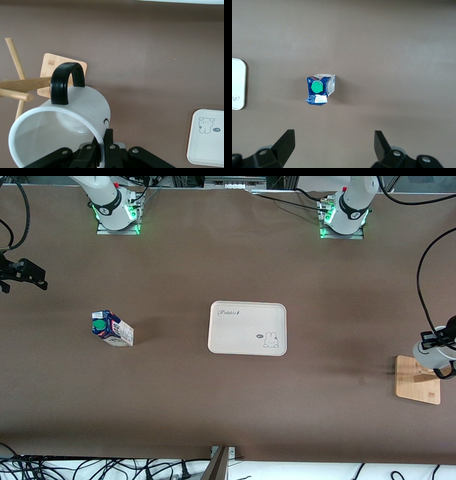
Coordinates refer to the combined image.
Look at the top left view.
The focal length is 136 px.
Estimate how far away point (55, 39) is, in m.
0.487
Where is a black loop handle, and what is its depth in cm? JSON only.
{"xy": [66, 81], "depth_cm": 12.3}
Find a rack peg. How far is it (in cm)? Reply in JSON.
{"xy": [21, 95], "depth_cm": 17.5}
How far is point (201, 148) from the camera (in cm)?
52.0
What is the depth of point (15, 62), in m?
0.262
